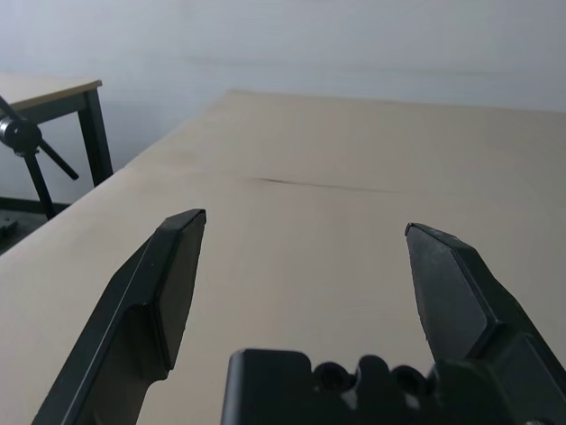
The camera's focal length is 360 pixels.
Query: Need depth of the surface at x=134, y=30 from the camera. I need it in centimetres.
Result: Roughly 116.1cm from the viewpoint.
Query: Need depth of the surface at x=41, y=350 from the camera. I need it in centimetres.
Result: Roughly 21.7cm from the viewpoint.
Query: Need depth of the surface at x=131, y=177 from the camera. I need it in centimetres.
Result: Roughly 46.1cm from the viewpoint.
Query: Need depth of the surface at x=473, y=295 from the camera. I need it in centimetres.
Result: Roughly 8.0cm from the viewpoint.
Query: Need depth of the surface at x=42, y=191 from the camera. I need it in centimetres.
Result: Roughly 70.4cm from the viewpoint.
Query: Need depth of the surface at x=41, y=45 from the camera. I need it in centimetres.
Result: Roughly 126.1cm from the viewpoint.
